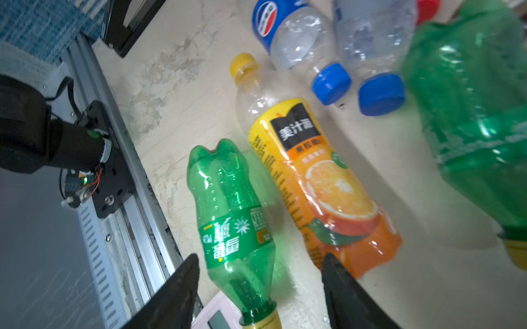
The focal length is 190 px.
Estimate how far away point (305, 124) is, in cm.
14.3
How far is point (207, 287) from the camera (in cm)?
20.2
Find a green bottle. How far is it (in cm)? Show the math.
Position in the image: (235, 234)
Edge pixels: (202, 245), (268, 230)
Size in the image = √((268 - 202)² + (245 - 230)²) = 68 px
Physical size ≈ 5.4 cm
Depth = focal length · physical size / size in the image = 190 · 5.4 / 68 = 15.1 cm
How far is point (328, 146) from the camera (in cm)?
14.2
